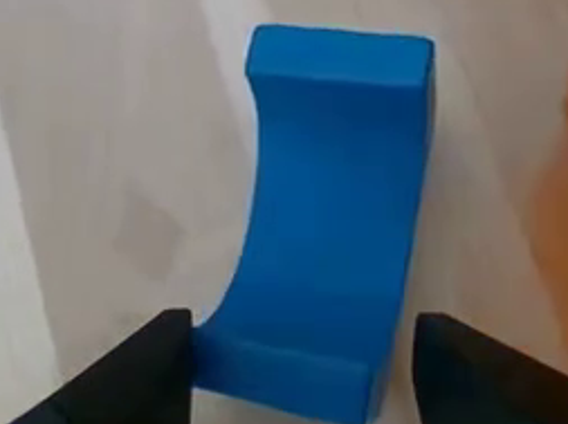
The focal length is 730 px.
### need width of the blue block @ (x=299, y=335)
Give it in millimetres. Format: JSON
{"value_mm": 25}

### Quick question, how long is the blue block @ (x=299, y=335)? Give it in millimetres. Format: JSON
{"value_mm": 55}

